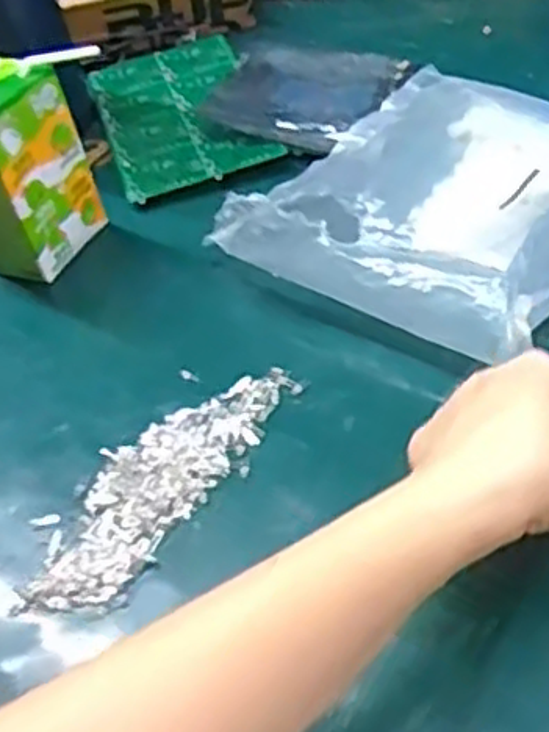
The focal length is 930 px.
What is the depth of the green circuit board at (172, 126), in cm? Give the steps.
Edges: (129, 200), (286, 146)
True size ≈ 12.0 cm
Apparent size = √((286 - 129)² + (200 - 146)²) = 166 px
Distance = focal length × true size / apparent size = 930 × 12.0 / 166 = 67.2 cm
